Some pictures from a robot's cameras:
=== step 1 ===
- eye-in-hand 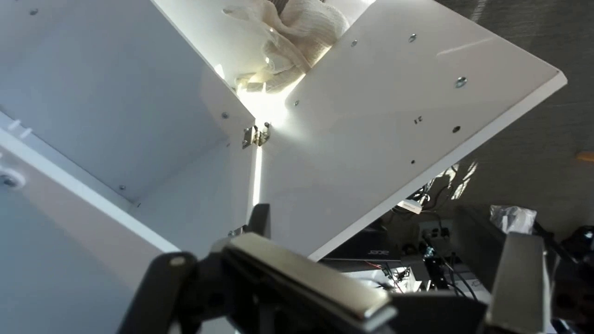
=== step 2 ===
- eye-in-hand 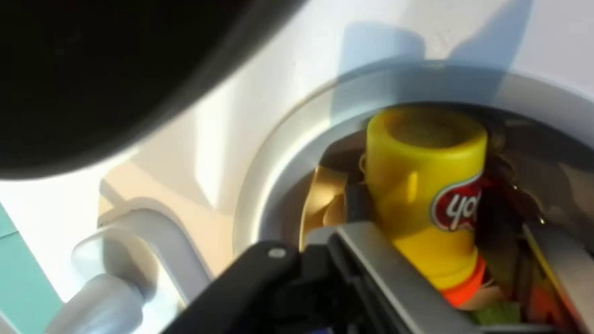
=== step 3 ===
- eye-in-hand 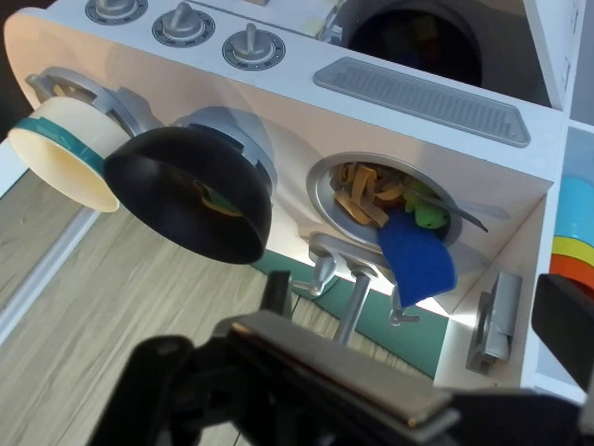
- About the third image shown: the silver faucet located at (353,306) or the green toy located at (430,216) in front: the green toy
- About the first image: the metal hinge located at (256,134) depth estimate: 17.9 inches
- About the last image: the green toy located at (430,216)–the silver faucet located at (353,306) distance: 6.2 inches
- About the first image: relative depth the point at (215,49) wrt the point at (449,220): -52.3 inches
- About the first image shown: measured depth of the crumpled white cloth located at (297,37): 17.6 inches
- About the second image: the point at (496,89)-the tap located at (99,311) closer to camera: the point at (496,89)
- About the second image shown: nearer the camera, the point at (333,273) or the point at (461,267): the point at (333,273)
